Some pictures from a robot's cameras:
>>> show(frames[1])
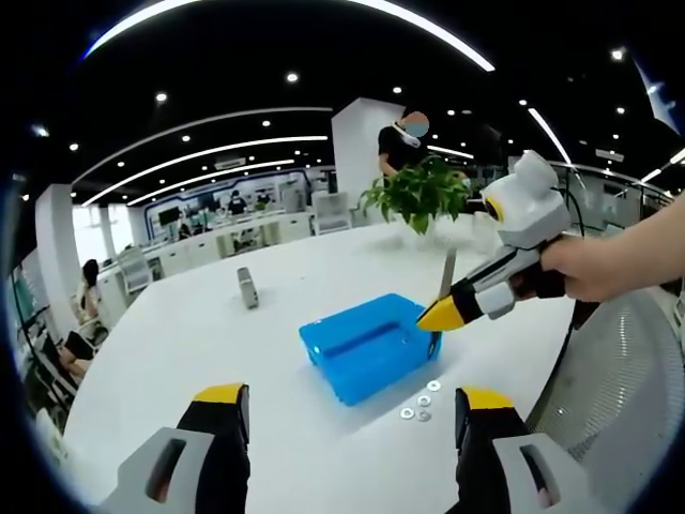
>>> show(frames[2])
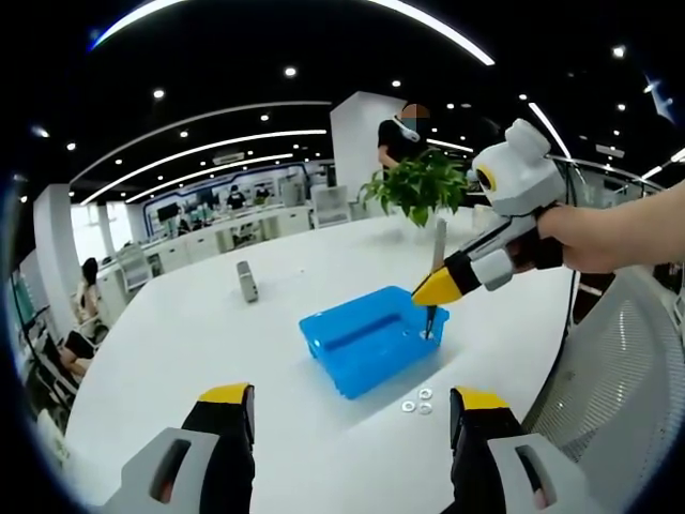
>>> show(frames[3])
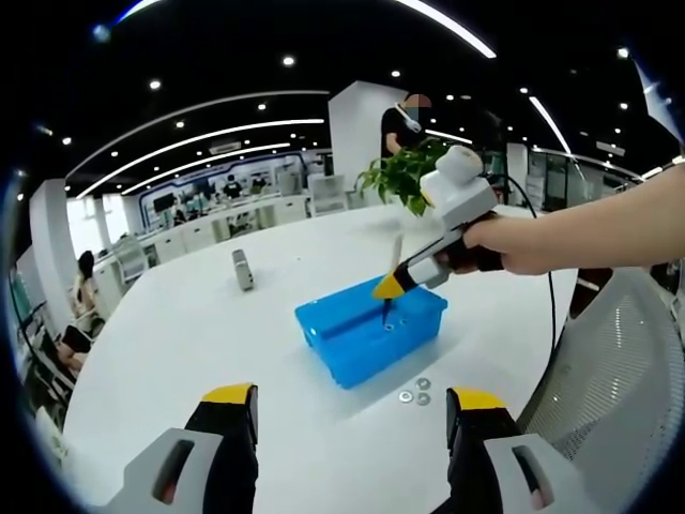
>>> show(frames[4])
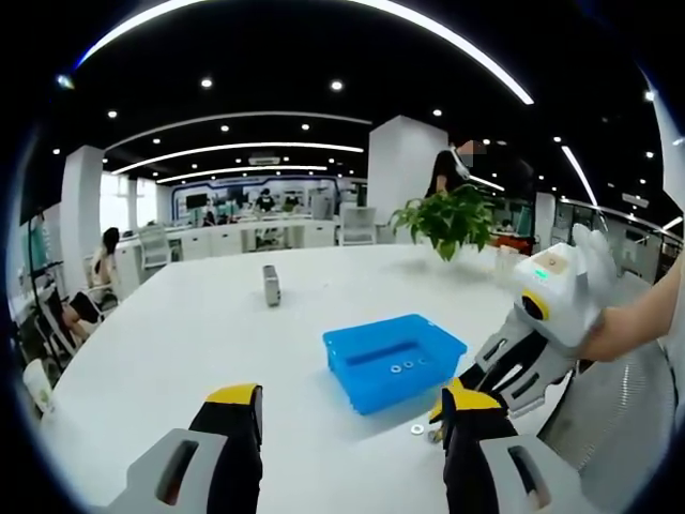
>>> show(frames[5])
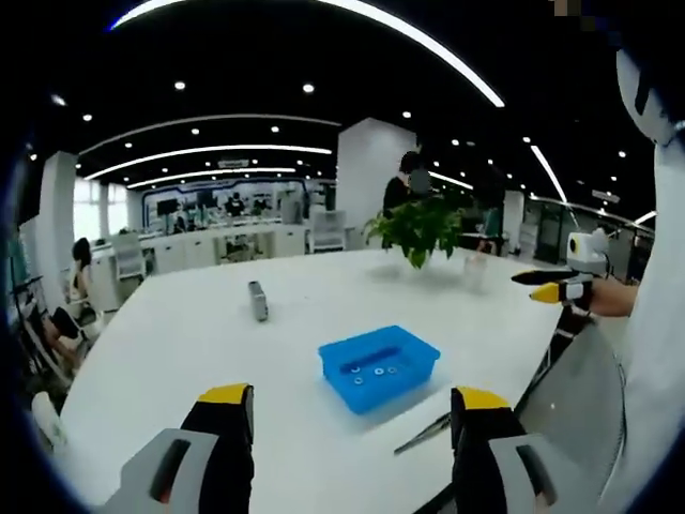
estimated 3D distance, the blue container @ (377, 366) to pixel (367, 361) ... 2 centimetres
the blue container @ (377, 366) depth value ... 38 centimetres
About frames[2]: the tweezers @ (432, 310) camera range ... 21 centimetres
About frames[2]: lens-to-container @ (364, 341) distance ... 32 centimetres
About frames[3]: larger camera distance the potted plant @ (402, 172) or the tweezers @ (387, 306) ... The potted plant
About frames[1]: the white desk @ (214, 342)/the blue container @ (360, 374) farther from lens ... The white desk
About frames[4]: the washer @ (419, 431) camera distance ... 20 centimetres
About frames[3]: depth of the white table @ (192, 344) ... 30 centimetres
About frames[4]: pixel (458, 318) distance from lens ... 46 centimetres
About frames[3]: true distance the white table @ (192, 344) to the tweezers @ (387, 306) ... 33 centimetres
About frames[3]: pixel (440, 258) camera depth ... 22 centimetres
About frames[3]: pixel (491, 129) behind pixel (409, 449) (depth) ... 124 centimetres
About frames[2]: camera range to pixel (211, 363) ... 29 centimetres
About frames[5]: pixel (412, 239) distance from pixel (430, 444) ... 69 centimetres
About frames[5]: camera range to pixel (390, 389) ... 29 centimetres
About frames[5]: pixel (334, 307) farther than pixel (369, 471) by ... 43 centimetres
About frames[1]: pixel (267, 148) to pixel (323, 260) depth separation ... 352 centimetres
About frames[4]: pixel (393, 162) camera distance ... 298 centimetres
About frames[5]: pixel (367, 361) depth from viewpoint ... 39 centimetres
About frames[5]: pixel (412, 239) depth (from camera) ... 80 centimetres
